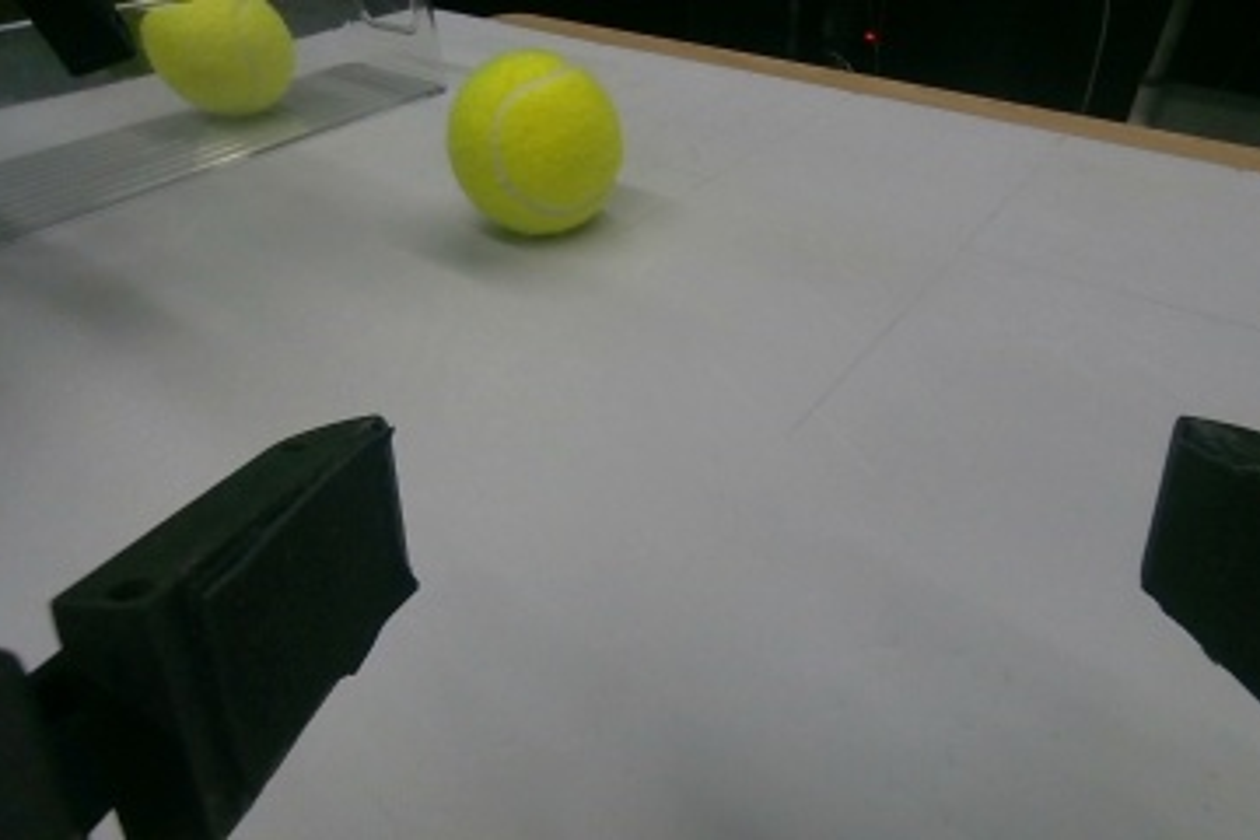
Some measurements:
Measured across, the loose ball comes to 6.2 cm.
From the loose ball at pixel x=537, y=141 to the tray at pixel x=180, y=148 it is 22.8 cm.
